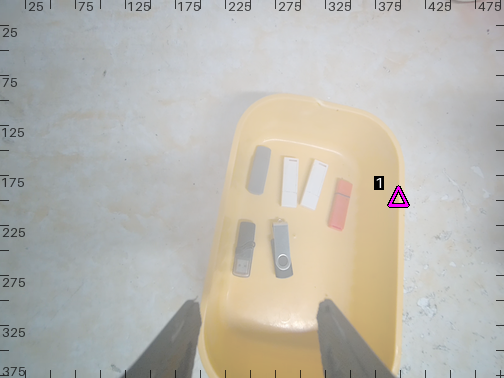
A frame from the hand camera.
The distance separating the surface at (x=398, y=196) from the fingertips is 6.6 inches.
